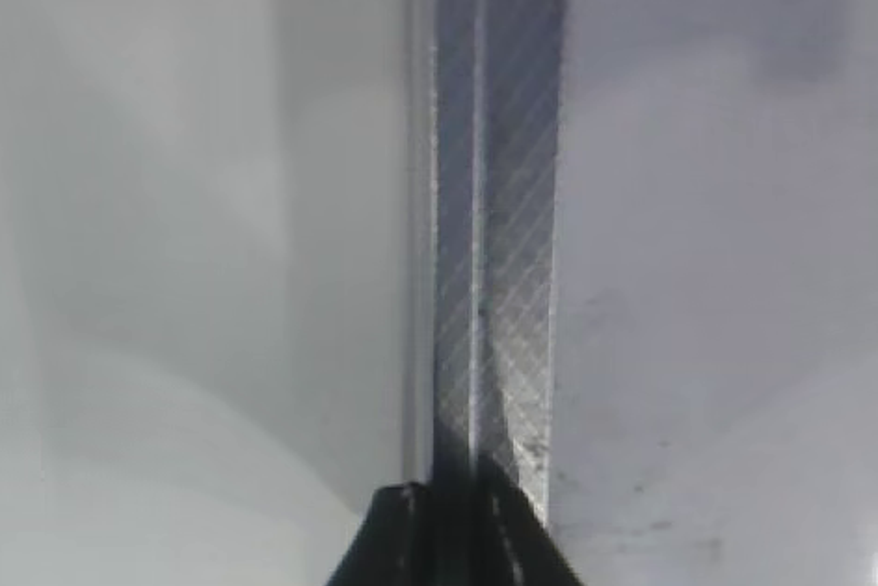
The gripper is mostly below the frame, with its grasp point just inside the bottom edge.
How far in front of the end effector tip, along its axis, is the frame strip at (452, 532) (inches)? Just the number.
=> 0.4
